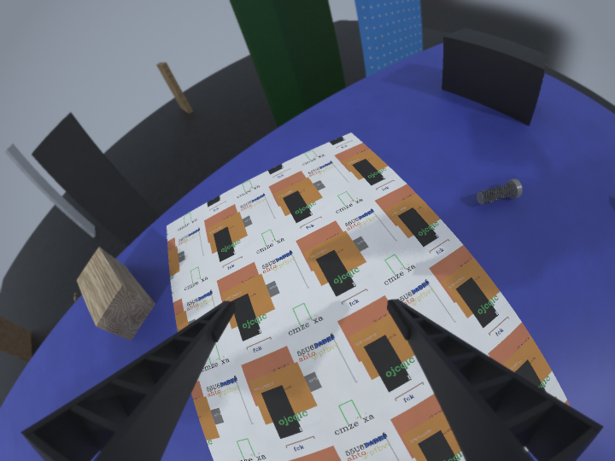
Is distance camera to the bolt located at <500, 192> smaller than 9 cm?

No

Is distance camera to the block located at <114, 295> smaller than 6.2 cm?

No

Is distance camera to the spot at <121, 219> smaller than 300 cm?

Yes

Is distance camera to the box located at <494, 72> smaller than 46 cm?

Yes

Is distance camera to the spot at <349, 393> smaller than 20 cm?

Yes

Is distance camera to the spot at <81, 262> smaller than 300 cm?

Yes

